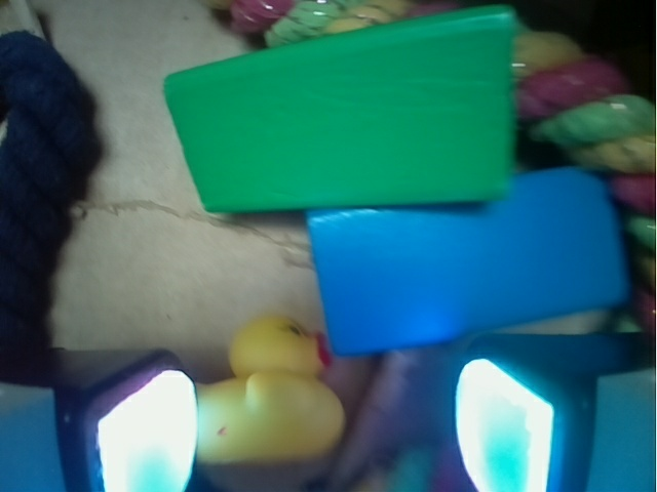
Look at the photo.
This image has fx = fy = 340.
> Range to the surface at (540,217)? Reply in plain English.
It's roughly 2.6 inches from the lens.
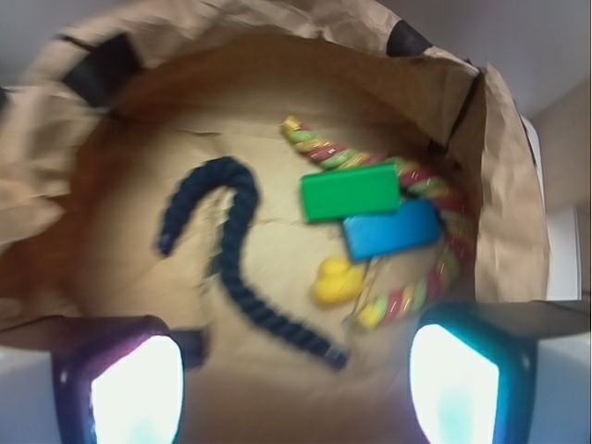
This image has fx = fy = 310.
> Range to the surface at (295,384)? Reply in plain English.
It's roughly 8.3 inches from the lens.
